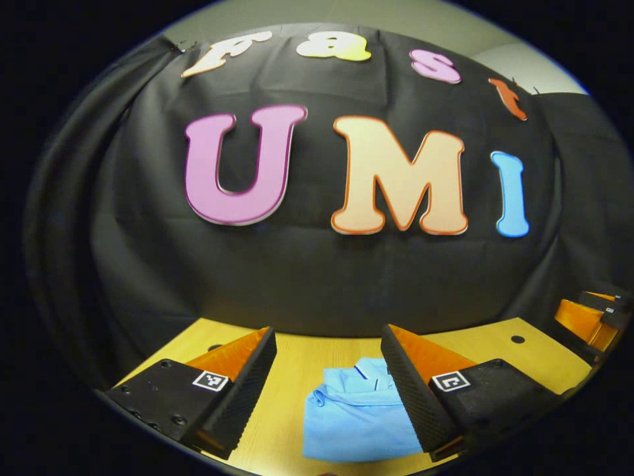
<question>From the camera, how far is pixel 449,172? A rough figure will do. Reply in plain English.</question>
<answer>The distance from the camera to pixel 449,172 is 39 cm.</answer>
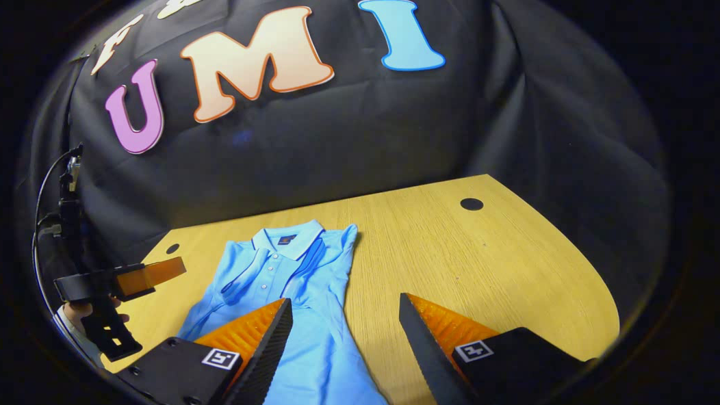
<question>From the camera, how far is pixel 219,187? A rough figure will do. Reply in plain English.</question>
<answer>The distance from the camera to pixel 219,187 is 52 cm.</answer>
